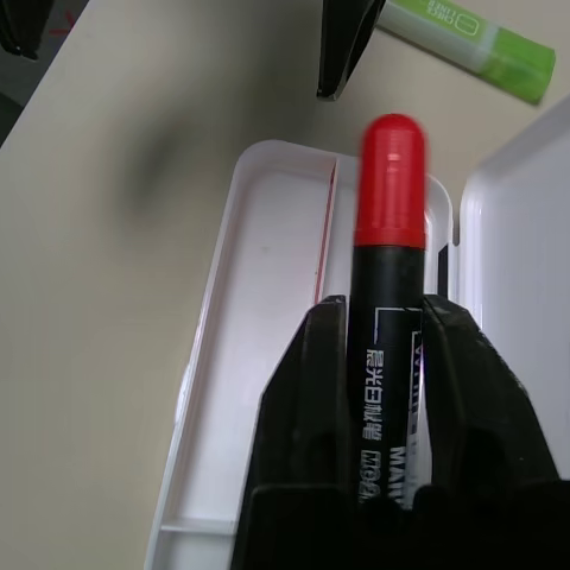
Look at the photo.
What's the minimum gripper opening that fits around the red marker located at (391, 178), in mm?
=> 17
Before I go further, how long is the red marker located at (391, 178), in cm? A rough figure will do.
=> 9
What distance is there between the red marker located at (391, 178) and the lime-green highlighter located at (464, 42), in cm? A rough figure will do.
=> 15
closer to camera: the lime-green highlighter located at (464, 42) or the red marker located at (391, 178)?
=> red marker
